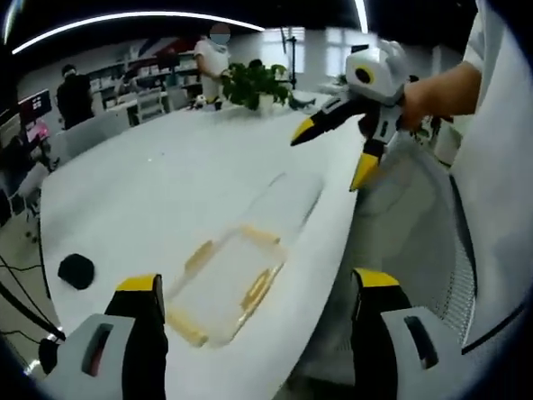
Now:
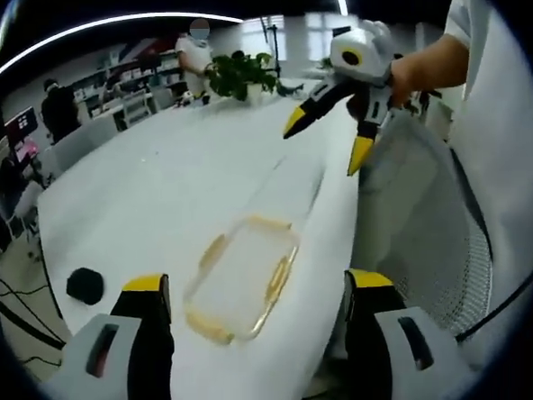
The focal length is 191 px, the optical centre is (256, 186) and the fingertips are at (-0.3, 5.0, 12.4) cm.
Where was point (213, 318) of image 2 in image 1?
[191, 319]
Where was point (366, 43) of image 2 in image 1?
[380, 62]
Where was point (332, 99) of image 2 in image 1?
[343, 114]
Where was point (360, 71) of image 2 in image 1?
[372, 89]
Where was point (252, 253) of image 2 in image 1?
[238, 262]
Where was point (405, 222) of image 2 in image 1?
[402, 244]
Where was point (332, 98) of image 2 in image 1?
[343, 114]
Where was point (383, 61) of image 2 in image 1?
[395, 82]
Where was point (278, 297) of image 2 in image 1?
[256, 307]
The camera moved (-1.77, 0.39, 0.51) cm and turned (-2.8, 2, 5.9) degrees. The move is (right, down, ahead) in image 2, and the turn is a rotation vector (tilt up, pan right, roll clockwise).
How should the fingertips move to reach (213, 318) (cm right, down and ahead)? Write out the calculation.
In image 1: (191, 319)
Lens distortion: too large to triangulate
Depth by eye ≈ 19.1 cm
Right of the camera ≈ -5.4 cm
Down from the camera ≈ 16.3 cm
From the fingertips = (right, down, depth) - fingertips = (-5.4, 16.3, 19.1) - (-0.3, 5.0, 12.4) = (-5.1, 11.3, 6.7) cm
Between the fingers? no
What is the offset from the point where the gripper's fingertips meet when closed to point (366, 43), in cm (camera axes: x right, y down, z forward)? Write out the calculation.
In image 1: (380, 62)
Lens distortion: too large to triangulate
Depth by eye ≈ 14.6 cm
Right of the camera ≈ 12.8 cm
Down from the camera ≈ -16.5 cm
From the fingertips = (right, down, depth) - fingertips = (12.8, -16.5, 14.6) - (-0.3, 5.0, 12.4) = (13.1, -21.5, 2.2) cm
Between the fingers? no
